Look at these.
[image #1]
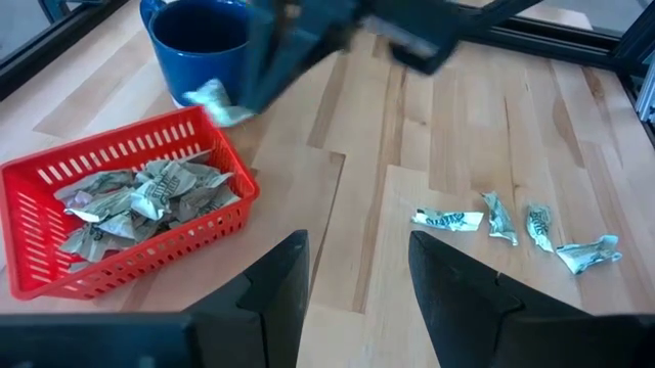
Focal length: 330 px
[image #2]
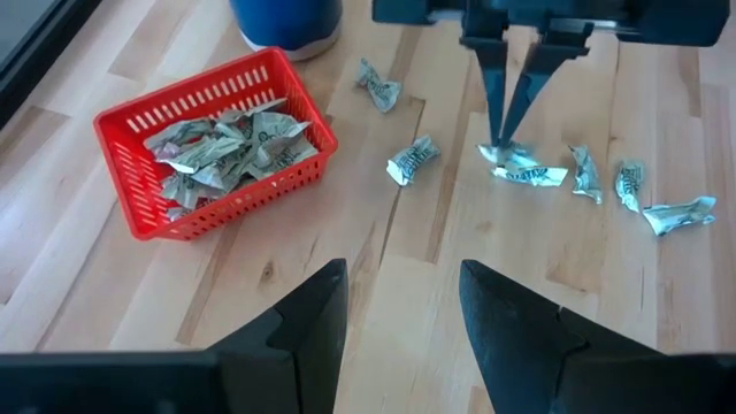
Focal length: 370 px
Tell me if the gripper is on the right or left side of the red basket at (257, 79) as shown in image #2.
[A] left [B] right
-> B
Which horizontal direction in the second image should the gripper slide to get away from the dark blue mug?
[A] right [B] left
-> A
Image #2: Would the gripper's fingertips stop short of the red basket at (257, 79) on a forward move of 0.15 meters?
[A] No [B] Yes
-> B
